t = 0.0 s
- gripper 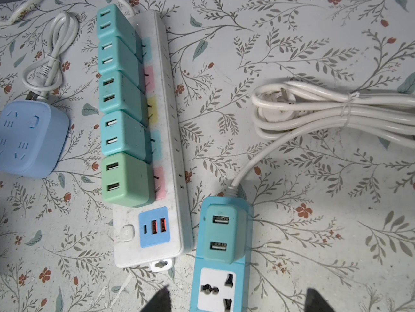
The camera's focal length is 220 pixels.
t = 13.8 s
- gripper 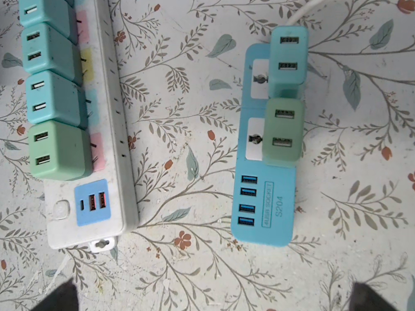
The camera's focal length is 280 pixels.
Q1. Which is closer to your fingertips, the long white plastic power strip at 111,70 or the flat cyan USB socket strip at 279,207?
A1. the flat cyan USB socket strip

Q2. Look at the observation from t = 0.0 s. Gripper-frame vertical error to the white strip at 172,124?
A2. up: 2.5 centimeters

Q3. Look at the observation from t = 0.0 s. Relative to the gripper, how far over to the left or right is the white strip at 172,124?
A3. left: 7.4 centimeters

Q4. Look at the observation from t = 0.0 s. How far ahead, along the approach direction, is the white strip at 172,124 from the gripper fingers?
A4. 19.4 centimeters

